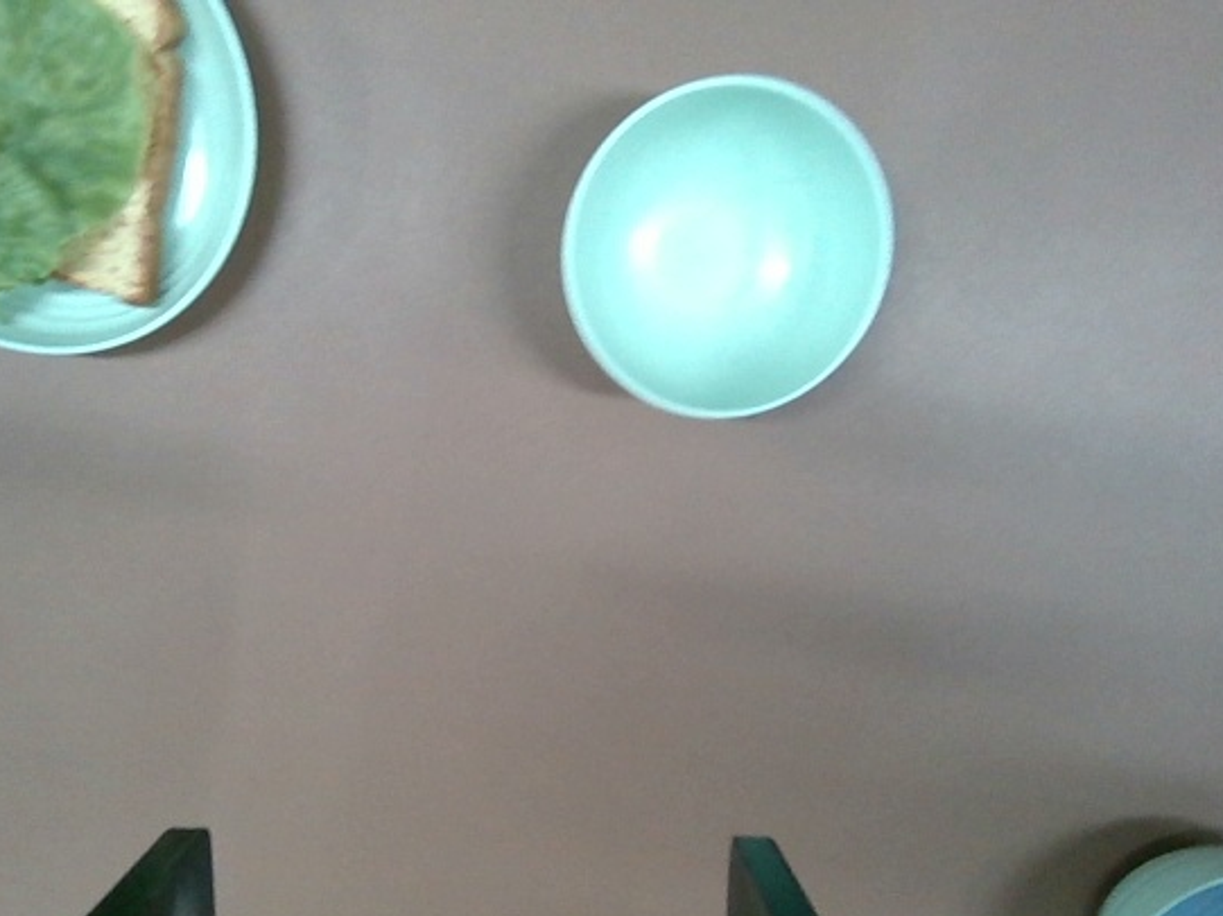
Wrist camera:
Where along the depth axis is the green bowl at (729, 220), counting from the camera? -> about 40.1cm
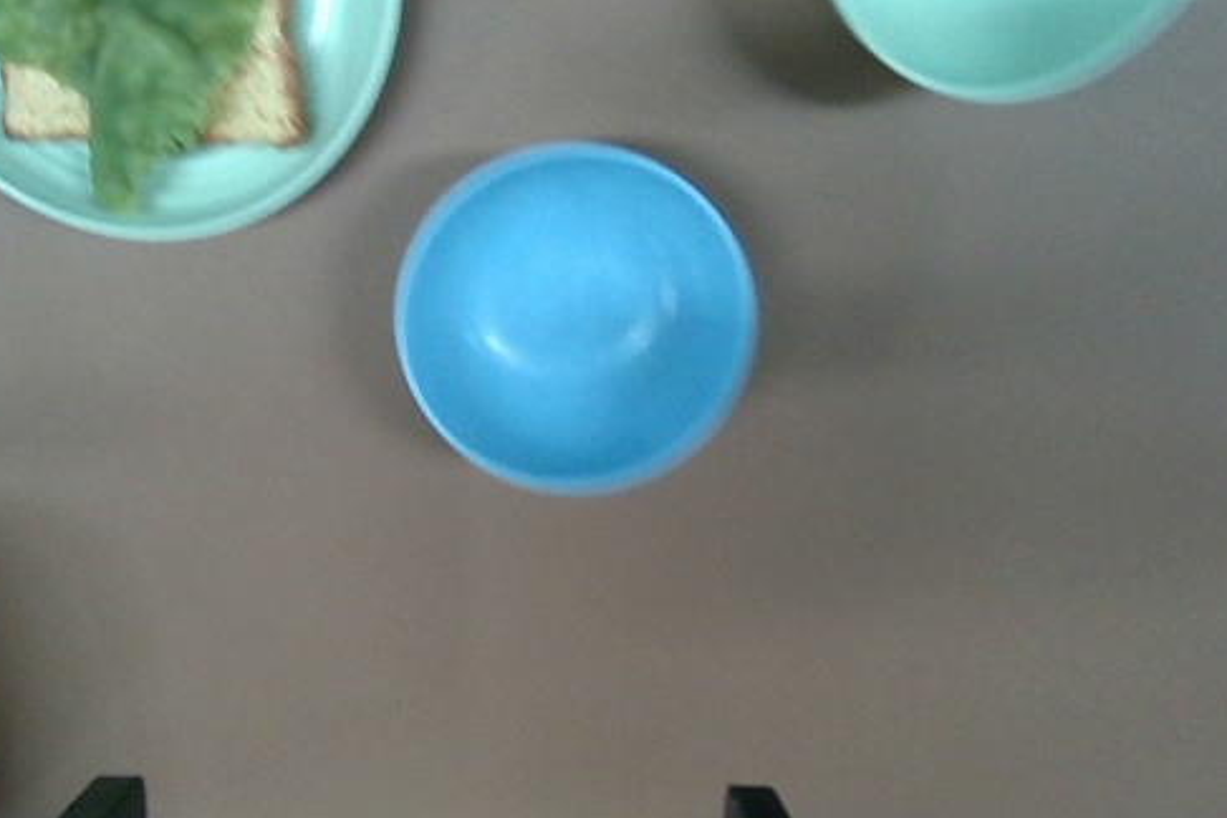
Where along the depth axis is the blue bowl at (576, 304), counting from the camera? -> about 41.5cm
